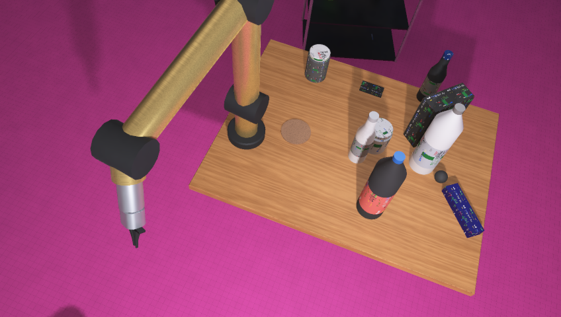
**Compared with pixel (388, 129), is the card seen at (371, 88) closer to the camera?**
No

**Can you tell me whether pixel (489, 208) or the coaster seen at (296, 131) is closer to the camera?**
coaster seen at (296, 131)

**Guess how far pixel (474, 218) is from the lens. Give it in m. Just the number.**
1.36

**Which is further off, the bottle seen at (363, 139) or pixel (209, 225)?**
pixel (209, 225)

